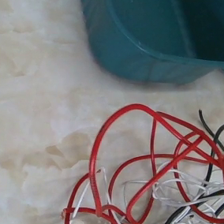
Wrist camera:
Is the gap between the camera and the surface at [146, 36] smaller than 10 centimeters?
No.
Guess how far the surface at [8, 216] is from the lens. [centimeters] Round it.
21 centimeters.
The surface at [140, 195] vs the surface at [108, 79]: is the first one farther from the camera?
No.
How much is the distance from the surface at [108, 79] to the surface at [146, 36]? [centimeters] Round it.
8 centimeters.
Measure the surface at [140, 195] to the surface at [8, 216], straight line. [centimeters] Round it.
10 centimeters.
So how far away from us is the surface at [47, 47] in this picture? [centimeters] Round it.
28 centimeters.
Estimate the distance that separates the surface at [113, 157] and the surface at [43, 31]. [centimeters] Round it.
13 centimeters.
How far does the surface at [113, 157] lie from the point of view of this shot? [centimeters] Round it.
27 centimeters.
